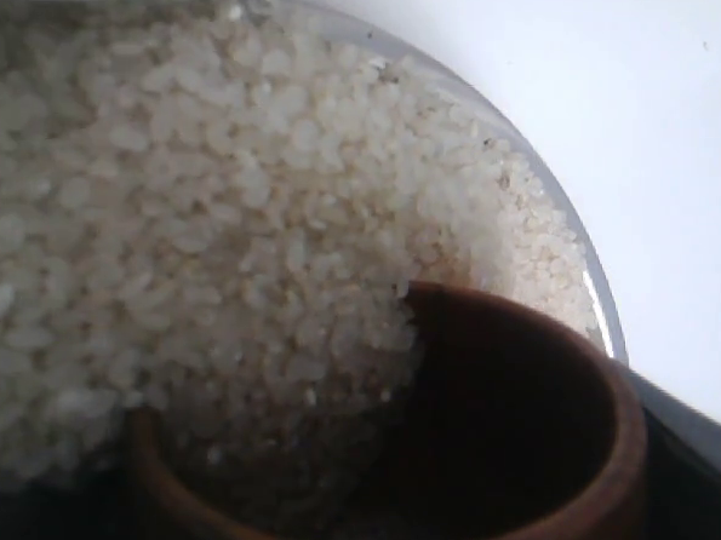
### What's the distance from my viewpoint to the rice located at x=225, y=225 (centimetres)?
about 9.2 cm

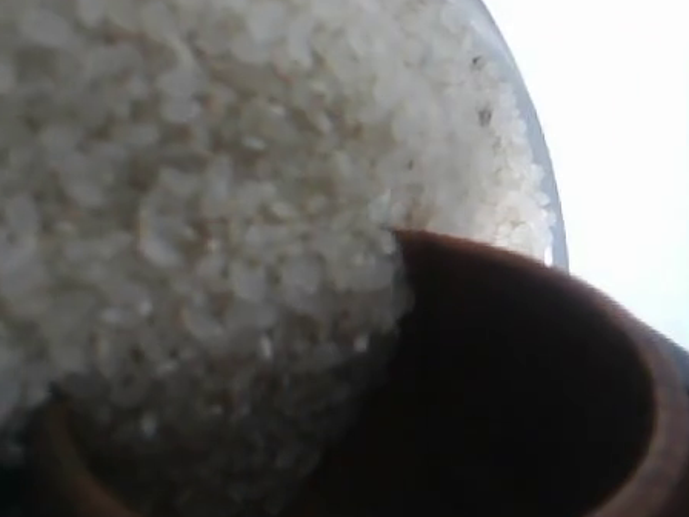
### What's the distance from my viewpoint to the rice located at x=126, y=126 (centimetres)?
about 8.0 cm

